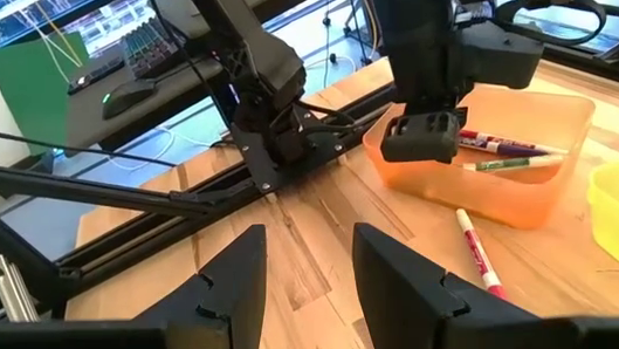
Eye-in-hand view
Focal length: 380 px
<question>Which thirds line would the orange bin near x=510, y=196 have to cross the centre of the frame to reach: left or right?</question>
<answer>left</answer>
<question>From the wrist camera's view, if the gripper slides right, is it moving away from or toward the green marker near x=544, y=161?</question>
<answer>toward</answer>
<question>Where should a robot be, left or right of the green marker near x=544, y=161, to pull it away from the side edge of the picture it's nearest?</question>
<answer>left</answer>
